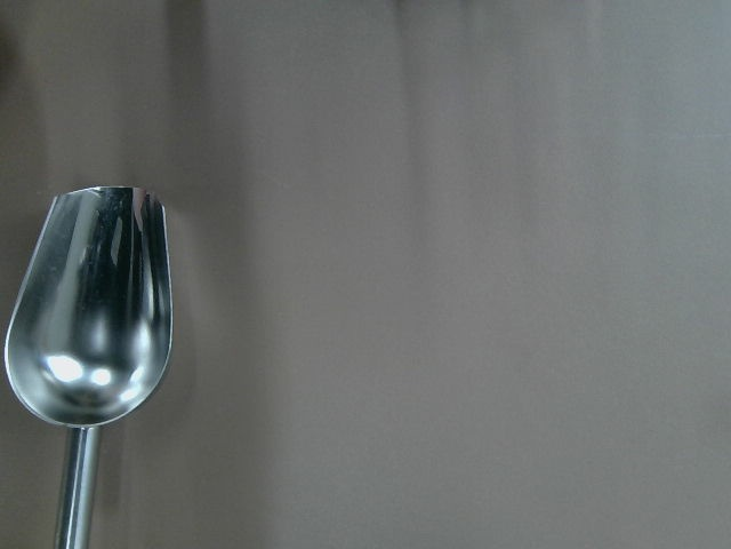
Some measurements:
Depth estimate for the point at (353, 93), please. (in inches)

Depth: 13.5 inches.

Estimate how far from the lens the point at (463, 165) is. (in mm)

Looks like 345 millimetres.

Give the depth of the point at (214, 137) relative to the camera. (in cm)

Depth: 34.5 centimetres.

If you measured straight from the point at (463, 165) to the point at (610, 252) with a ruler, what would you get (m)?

Close to 0.112 metres.

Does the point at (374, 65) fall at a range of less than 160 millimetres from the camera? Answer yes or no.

No

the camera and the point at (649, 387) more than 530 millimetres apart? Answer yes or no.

No

